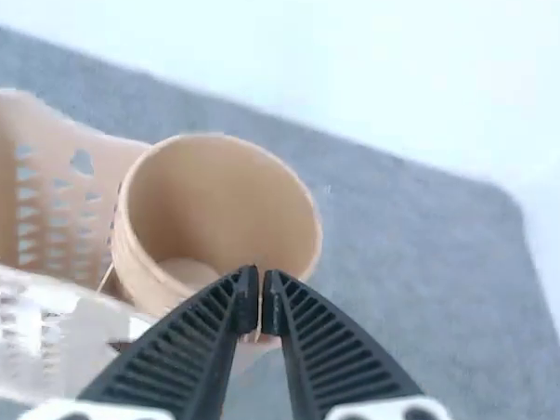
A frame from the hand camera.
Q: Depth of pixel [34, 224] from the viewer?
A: 22.9 centimetres
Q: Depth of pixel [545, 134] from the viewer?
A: 50.0 centimetres
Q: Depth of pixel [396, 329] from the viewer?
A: 39.0 centimetres
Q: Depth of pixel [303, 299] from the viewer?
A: 11.7 centimetres
